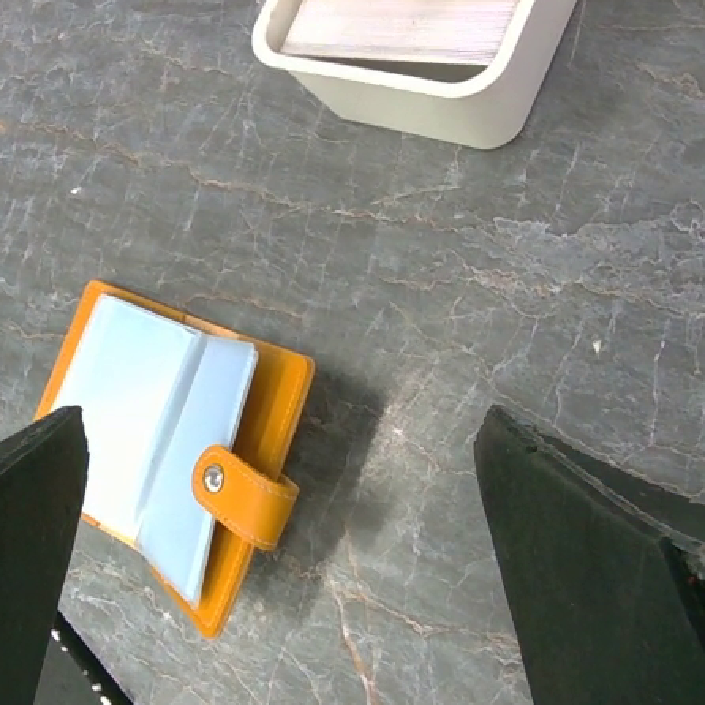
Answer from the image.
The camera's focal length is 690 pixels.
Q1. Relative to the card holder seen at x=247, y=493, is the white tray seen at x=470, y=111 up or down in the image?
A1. Up

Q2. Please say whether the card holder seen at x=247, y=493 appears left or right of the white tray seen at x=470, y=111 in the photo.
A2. Left

